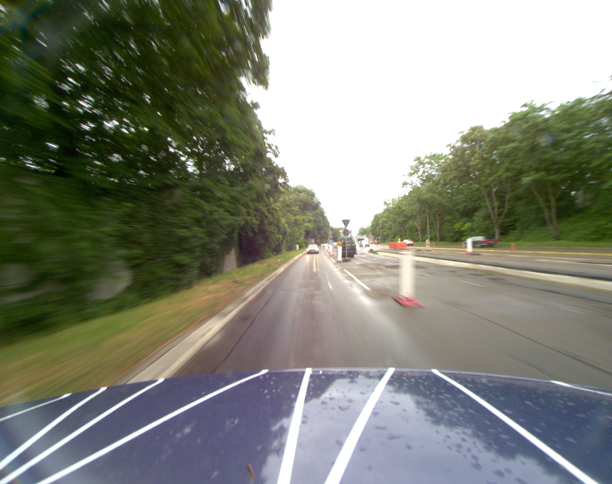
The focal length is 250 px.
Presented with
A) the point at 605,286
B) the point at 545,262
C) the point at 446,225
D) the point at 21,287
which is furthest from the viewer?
the point at 446,225

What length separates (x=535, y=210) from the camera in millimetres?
27133

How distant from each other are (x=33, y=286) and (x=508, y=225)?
44.9 meters

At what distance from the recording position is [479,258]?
17382 millimetres

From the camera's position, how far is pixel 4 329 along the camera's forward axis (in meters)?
5.47

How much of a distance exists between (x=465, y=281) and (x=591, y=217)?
26.5 meters

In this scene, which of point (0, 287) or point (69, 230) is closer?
point (0, 287)

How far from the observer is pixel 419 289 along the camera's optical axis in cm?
827

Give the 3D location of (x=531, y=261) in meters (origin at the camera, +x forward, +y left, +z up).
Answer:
(13.91, -12.97, -1.13)

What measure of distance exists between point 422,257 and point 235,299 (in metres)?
17.7

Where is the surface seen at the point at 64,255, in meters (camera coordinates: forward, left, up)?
(6.31, 6.12, -0.34)

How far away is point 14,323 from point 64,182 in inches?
222

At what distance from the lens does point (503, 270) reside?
11.7 meters

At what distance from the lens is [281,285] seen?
10.0 meters

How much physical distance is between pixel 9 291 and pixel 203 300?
448cm

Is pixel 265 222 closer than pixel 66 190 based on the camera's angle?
No

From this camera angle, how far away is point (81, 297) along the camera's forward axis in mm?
7004

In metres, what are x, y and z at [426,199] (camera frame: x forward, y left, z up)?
(45.59, -22.52, 7.96)

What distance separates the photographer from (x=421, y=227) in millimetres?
56458

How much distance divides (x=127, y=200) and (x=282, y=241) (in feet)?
90.6

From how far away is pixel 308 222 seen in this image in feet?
225

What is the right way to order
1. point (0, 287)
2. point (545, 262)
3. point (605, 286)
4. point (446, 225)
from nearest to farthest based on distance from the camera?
point (0, 287) < point (605, 286) < point (545, 262) < point (446, 225)

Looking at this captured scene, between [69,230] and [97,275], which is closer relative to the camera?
[69,230]
